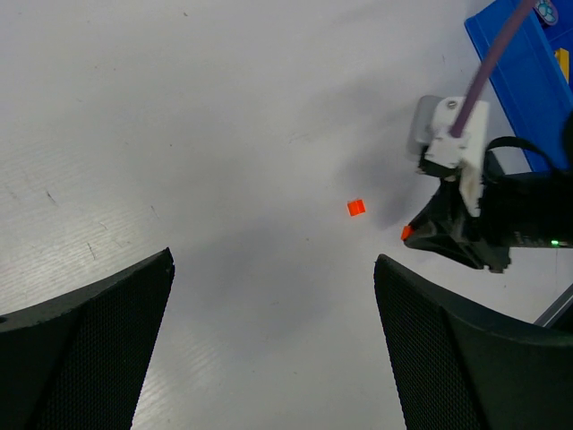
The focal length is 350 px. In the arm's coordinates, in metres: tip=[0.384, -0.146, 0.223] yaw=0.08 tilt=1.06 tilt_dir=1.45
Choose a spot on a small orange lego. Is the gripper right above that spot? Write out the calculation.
Small orange lego: at (356, 208)
Where the gripper would land: (206, 262)
Gap right in the picture ≈ 0.169 m
Gap up in the picture ≈ 0.066 m
Picture right, in the arm's axes = (cos(yaw), sin(yaw)) = (cos(0.08), sin(0.08)) = (0.997, 0.080)
Picture up, in the arm's axes = (-sin(yaw), cos(yaw)) = (-0.080, 0.997)
Move = gap right × picture right + gap up × picture up = 0.169 × (0.997, 0.080) + 0.066 × (-0.080, 0.997) = (0.163, 0.079) m
Goal = tip + move = (0.384, -0.146) + (0.163, 0.079) = (0.547, -0.067) m
Length of the move = √(0.163² + 0.079²) = 0.181 m
Lined up (within 0.02 m)? 0.181 ≥ 0.02, so no
